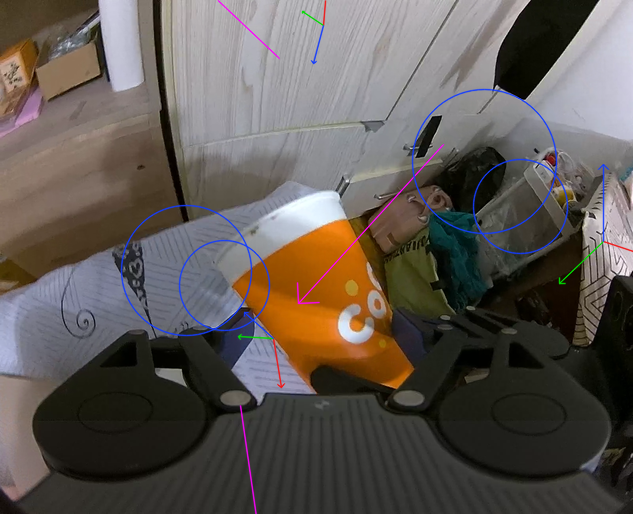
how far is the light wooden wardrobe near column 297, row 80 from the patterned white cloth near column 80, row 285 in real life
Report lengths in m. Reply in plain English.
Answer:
The actual distance between the patterned white cloth near column 80, row 285 and the light wooden wardrobe near column 297, row 80 is close to 0.356 m.
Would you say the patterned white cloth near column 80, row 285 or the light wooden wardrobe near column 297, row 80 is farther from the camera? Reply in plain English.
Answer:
Of the patterned white cloth near column 80, row 285 and the light wooden wardrobe near column 297, row 80, the more remote from the camera is the light wooden wardrobe.
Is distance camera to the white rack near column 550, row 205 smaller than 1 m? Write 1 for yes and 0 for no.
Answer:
1
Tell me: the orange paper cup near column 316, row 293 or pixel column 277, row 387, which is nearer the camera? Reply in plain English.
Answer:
Of the orange paper cup near column 316, row 293 and pixel column 277, row 387, the shallower in depth is the orange paper cup near column 316, row 293.
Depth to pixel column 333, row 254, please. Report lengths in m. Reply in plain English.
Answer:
Along the camera's viewing axis, pixel column 333, row 254 is 0.147 m out.
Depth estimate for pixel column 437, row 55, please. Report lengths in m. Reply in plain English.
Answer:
Along the camera's viewing axis, pixel column 437, row 55 is 0.404 m out.
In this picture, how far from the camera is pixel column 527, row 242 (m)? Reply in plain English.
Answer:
Looking through the camera, pixel column 527, row 242 is about 0.712 m away.
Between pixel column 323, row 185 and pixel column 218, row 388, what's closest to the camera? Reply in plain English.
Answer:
Between pixel column 323, row 185 and pixel column 218, row 388, the one closer to the camera is pixel column 218, row 388.
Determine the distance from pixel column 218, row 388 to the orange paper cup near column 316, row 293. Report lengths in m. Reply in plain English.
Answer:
In the real scene, pixel column 218, row 388 and the orange paper cup near column 316, row 293 are separated by 0.084 m, point to point.
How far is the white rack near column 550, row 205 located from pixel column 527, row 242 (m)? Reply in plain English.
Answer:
The 3D distance between the white rack near column 550, row 205 and pixel column 527, row 242 comes to 0.151 m.
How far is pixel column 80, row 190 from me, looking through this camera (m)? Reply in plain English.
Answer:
Relative to the camera, pixel column 80, row 190 sits at a depth of 0.365 m.
